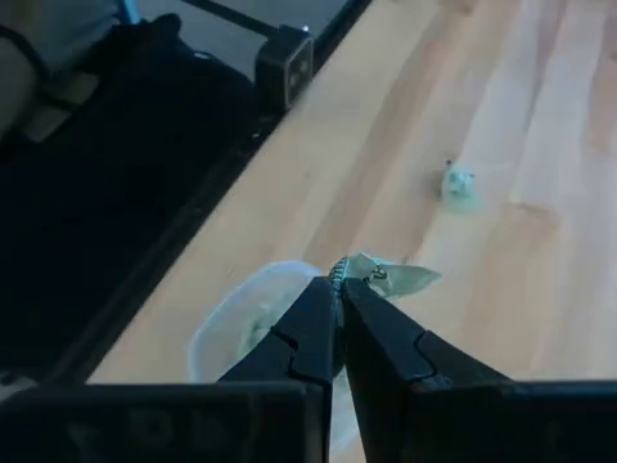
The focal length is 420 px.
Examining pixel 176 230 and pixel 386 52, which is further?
pixel 386 52

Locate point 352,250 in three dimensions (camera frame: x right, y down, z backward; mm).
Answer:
(30, 13, -291)

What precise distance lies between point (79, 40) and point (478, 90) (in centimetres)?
47.7

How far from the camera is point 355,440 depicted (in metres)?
0.233

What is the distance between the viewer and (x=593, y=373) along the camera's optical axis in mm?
267

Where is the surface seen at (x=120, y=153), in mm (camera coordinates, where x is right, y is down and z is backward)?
(-222, -92, -491)

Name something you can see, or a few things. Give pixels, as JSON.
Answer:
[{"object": "pale green paper packet", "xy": [392, 275]}]

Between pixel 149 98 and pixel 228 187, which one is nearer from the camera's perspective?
pixel 228 187

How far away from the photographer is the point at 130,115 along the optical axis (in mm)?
515

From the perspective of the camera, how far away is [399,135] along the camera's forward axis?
1.134 ft

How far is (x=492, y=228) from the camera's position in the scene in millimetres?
312

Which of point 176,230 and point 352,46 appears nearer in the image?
point 176,230

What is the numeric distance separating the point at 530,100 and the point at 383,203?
0.192 meters

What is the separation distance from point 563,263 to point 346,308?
273 millimetres

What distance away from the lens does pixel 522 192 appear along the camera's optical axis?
0.331 m

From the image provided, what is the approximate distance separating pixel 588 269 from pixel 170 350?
0.961 feet

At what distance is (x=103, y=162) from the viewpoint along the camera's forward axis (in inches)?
19.03

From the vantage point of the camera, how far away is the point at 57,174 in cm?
47.0
